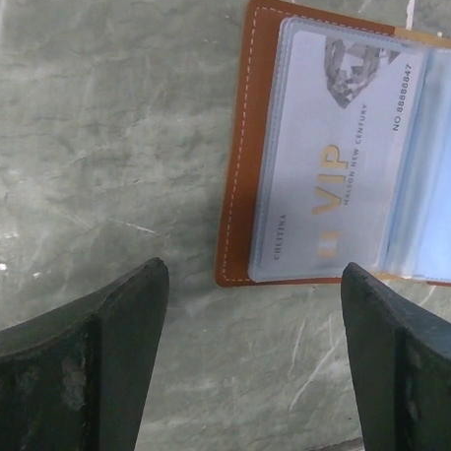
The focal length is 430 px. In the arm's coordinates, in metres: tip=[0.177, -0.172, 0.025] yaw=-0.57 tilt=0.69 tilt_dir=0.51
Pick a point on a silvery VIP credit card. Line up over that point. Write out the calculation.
Silvery VIP credit card: at (337, 146)
Spot straight below the gripper: (240, 252)
Error right in the image ~ 0.035 m
Error up in the image ~ 0.039 m
Image right, in the arm's axes = (cos(yaw), sin(yaw)) = (cos(-0.57), sin(-0.57)) = (0.842, -0.540)
Image up, in the arm's axes = (-sin(yaw), cos(yaw)) = (0.540, 0.842)
Move = error right * image right + error up * image up = 0.035 * (0.842, -0.540) + 0.039 * (0.540, 0.842) = (0.051, 0.014) m
New position = tip + move = (0.177, -0.172) + (0.051, 0.014) = (0.228, -0.158) m
Length of the move = sqrt(0.051**2 + 0.014**2) = 0.053 m
Lined up to begin with (within 0.02 m)? 0.053 >= 0.02, so no
